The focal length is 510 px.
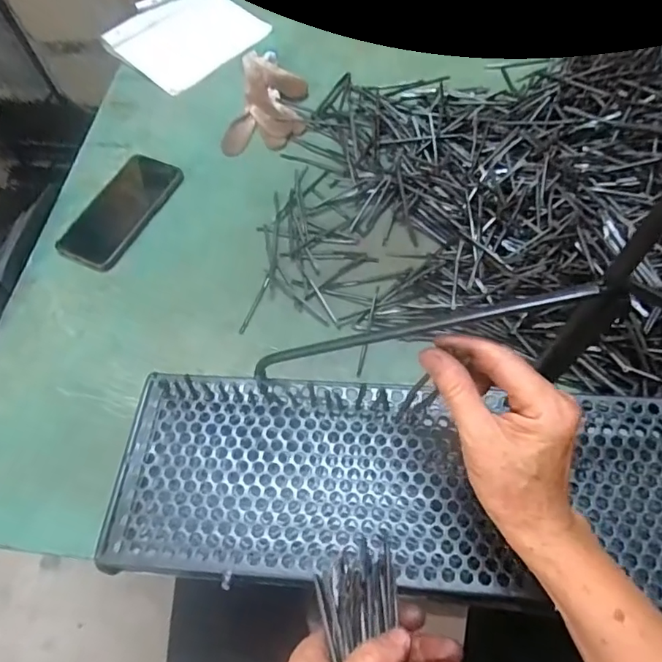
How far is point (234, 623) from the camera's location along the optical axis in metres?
0.470

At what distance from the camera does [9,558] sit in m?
0.998

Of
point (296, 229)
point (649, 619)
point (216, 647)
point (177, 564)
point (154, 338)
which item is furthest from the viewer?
point (296, 229)

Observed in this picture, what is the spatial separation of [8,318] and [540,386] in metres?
0.538

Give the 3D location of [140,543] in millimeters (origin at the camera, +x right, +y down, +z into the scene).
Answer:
(-132, 147, 353)

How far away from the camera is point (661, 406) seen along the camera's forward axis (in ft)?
1.243

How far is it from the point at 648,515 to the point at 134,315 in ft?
1.605

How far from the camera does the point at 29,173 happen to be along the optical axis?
1.336 metres

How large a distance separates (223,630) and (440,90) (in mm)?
683

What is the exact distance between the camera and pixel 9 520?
43.4cm

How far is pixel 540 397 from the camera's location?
0.279 meters

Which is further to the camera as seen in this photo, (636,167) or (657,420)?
(636,167)

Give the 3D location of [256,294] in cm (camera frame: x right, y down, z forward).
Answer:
(-7.9, -3.9, 54.6)

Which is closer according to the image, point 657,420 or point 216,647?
point 657,420

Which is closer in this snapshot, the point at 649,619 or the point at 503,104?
the point at 649,619

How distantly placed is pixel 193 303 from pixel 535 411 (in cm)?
38.0

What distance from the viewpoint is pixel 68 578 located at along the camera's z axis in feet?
3.191

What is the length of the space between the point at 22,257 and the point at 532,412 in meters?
0.563

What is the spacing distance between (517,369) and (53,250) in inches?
21.01

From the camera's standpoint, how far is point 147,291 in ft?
1.832

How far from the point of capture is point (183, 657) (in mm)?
457

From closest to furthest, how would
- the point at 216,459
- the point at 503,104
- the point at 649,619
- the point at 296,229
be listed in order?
the point at 649,619 < the point at 216,459 < the point at 296,229 < the point at 503,104

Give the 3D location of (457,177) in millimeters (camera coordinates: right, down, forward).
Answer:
(147, -178, 591)
